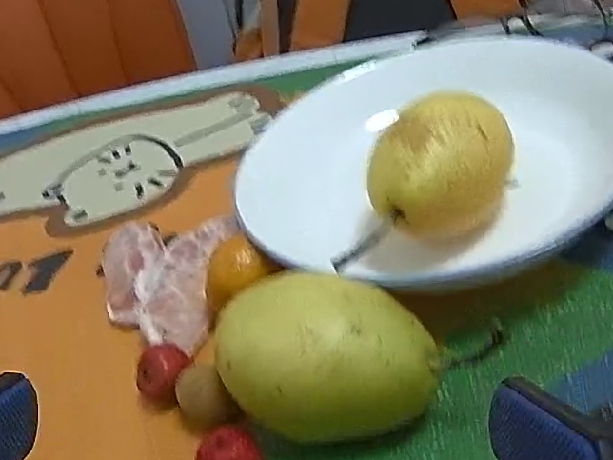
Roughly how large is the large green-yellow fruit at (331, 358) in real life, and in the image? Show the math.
True span ≈ 8.1 cm
Edges: (212, 358), (442, 358)
Span in pixels = 442 − 212 = 230 px
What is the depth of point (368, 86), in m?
0.412
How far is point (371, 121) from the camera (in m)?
0.405
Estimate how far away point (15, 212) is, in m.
0.525
